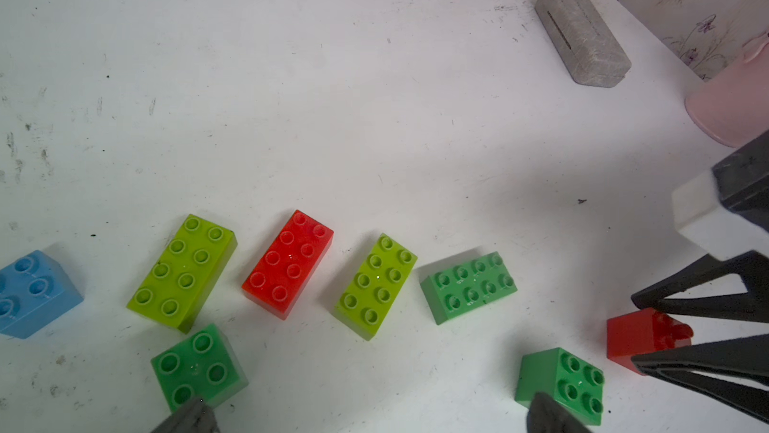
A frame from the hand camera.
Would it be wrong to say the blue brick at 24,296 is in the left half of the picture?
no
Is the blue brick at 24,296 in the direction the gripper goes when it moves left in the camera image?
yes
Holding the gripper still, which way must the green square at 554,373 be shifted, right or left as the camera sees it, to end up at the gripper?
left
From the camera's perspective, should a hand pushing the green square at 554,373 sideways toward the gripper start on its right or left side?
right
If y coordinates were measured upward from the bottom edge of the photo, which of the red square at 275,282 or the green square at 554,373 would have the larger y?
the red square
